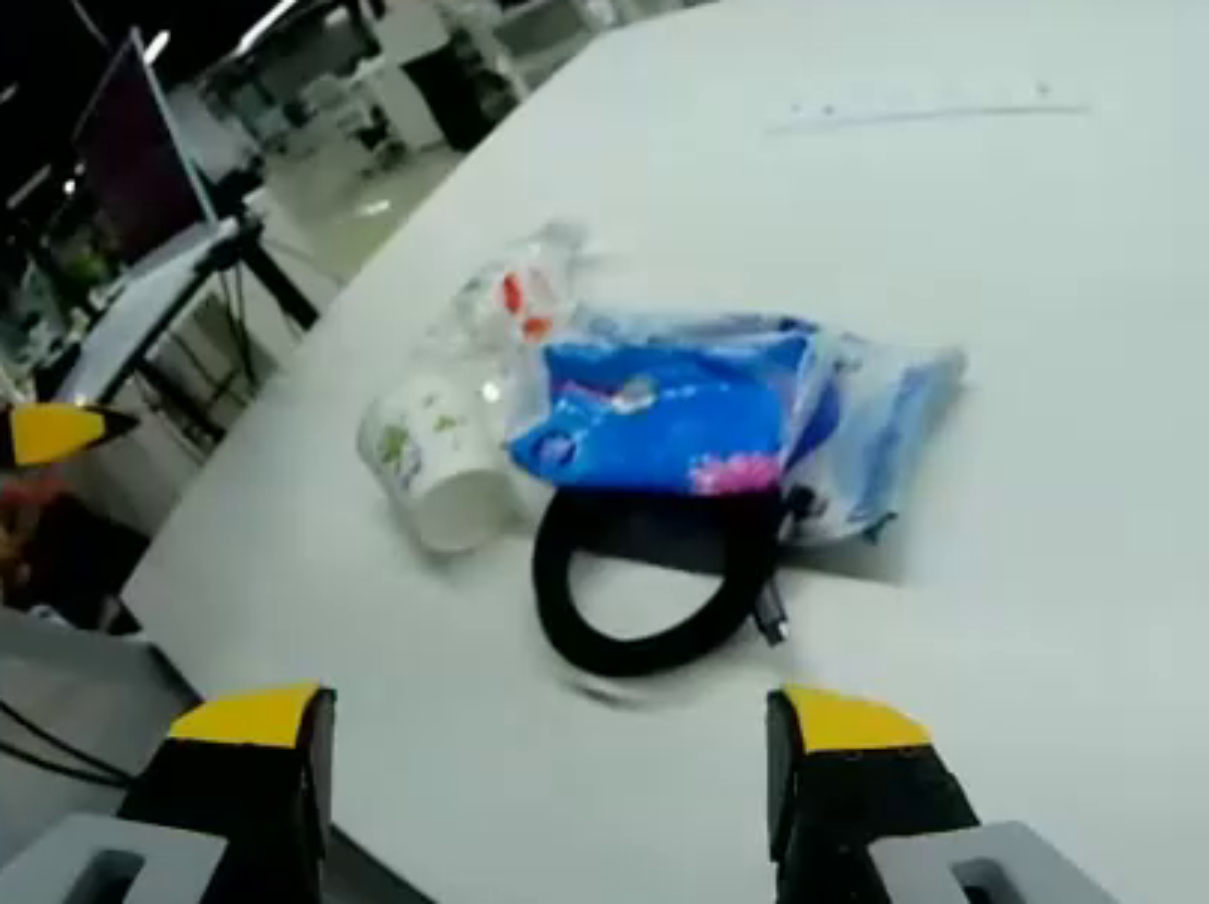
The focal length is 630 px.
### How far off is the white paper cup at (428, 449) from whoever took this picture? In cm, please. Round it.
31 cm

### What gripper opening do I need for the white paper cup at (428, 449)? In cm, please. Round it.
6 cm

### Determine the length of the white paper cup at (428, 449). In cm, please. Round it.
9 cm

